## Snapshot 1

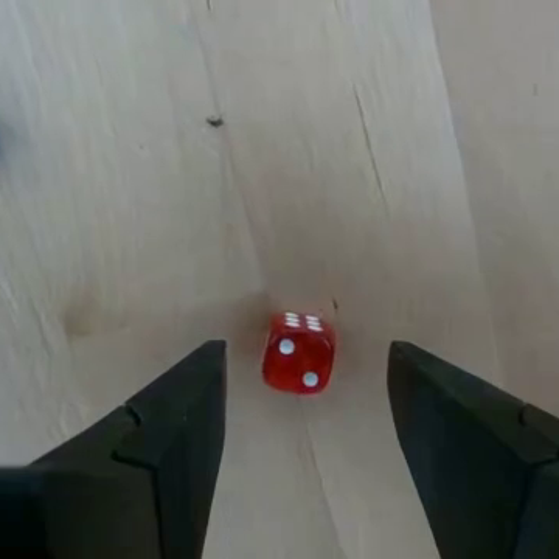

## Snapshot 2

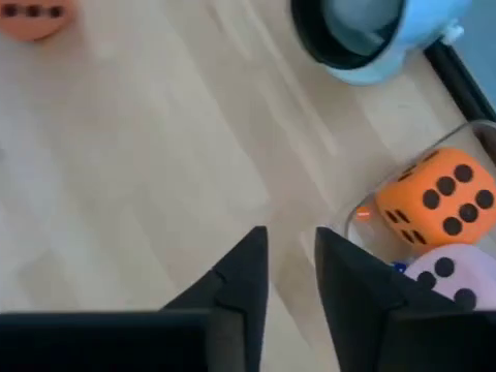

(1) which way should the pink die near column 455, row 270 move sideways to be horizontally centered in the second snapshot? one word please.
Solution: Left
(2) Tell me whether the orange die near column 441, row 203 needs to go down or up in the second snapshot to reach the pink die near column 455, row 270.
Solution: Down
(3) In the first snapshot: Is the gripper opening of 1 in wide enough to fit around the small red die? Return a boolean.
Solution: True
